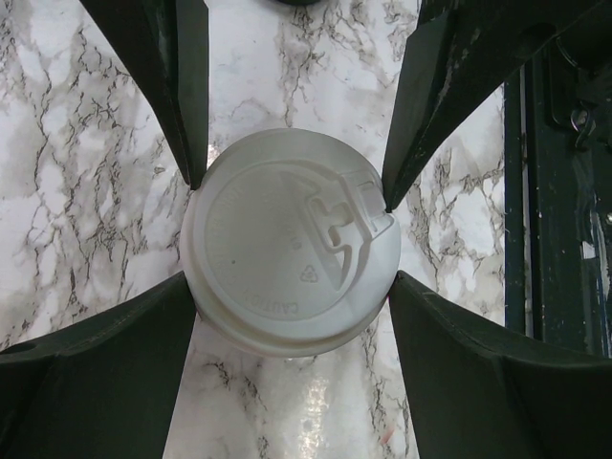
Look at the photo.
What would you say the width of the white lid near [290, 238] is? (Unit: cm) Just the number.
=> 7.7
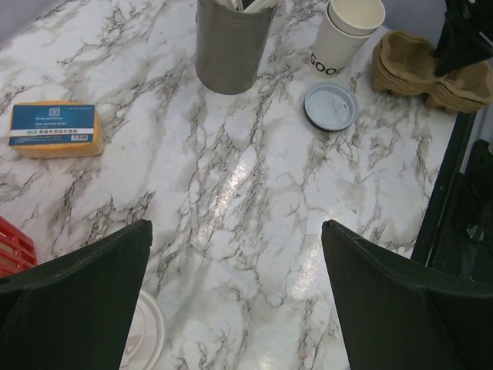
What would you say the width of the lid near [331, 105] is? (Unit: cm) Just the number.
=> 9.1
